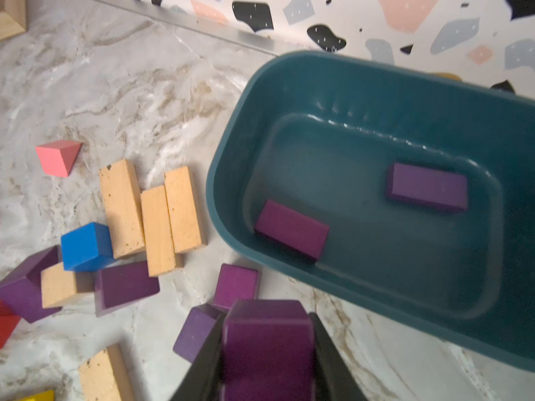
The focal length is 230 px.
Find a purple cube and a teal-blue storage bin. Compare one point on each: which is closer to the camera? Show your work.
Purple cube: at (267, 327), depth: about 7.6 cm
Teal-blue storage bin: at (487, 276), depth: about 18.5 cm
Comparison: 7.6 < 18.5
Closer: purple cube
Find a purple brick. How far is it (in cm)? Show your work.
Position in the image: (419, 185)
Edges: (424, 205), (431, 169)
Size in the image = sqrt((431 - 424)^2 + (205 - 169)^2) = 37 px
Physical size: about 3.1 cm
Distance = focal length * physical size / size in the image = 230 * 3.1 / 37 = 19.3 cm
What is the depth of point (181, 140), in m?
0.251
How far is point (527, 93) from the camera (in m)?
0.240
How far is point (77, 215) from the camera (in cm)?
23.2
